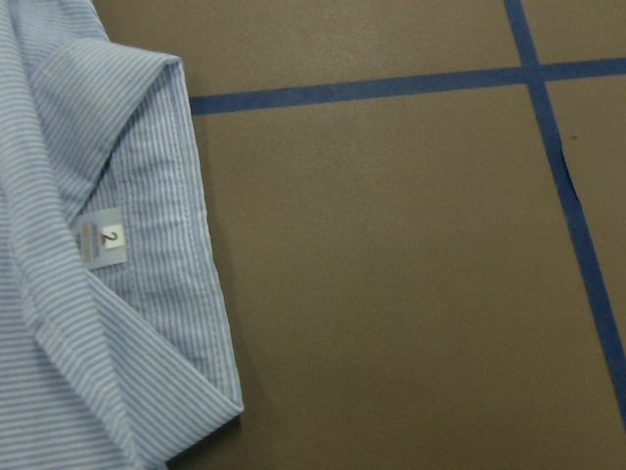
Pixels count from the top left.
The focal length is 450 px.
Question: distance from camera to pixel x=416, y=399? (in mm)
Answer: 192

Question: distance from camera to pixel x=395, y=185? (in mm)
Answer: 215

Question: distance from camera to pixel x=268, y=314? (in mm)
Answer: 196

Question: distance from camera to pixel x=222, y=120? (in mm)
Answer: 217

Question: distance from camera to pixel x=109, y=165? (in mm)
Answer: 201

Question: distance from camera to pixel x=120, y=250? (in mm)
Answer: 192

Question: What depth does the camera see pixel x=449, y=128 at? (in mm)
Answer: 225

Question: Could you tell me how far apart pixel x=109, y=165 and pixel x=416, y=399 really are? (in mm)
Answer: 168

